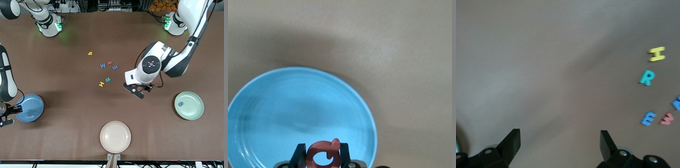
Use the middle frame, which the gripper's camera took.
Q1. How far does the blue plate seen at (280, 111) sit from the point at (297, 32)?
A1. roughly 0.105 m

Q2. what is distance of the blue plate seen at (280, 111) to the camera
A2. roughly 0.222 m

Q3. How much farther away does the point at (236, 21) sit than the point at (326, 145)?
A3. roughly 0.054 m

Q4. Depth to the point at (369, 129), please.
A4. roughly 0.214 m

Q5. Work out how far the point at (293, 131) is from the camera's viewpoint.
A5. roughly 0.228 m

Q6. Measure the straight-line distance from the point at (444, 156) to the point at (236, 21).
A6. roughly 0.339 m

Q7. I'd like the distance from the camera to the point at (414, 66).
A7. roughly 0.222 m

